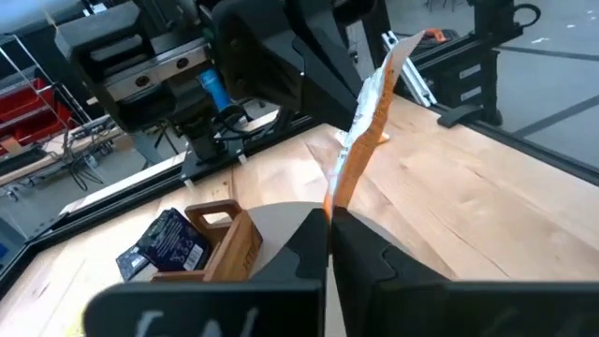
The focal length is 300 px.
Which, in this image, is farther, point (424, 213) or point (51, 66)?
point (51, 66)

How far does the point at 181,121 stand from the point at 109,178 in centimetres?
309.3

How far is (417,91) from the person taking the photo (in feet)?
1.611

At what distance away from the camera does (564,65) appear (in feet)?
6.591

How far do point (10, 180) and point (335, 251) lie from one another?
2.259 metres

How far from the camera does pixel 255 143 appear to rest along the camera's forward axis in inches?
22.02

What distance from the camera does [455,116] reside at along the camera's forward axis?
1.353 feet

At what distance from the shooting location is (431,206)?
308 millimetres

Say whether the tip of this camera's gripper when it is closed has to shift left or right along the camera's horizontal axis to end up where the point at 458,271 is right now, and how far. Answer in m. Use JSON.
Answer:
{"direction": "right", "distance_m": 0.115}

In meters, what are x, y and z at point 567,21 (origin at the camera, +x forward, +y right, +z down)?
(2.538, 2.242, -1.261)

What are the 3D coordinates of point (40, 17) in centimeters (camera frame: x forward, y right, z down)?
(366.9, -319.0, -188.1)

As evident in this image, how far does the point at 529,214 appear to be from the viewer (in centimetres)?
26.0

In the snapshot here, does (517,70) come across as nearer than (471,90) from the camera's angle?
No

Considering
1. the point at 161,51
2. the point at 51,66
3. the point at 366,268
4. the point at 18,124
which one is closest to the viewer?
the point at 366,268

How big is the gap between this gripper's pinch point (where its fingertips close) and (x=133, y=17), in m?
0.111

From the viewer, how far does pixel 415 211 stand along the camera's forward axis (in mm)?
310

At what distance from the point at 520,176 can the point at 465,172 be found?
0.163ft

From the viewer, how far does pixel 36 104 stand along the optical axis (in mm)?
3423

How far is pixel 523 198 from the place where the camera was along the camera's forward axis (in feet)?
0.905

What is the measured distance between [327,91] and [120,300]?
117 millimetres

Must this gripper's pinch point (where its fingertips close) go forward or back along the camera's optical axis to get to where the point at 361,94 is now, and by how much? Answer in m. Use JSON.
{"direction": "forward", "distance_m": 0.023}

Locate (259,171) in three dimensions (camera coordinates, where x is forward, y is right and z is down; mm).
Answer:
(500, -70, 1)

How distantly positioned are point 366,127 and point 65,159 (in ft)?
6.569

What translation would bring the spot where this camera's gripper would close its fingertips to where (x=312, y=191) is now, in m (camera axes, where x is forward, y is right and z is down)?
(0.293, 0.003, 0.007)

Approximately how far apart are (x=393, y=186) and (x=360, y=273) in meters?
0.299

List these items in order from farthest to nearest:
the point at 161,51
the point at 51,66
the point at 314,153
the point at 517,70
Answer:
the point at 51,66
the point at 517,70
the point at 314,153
the point at 161,51

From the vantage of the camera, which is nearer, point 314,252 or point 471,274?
point 314,252
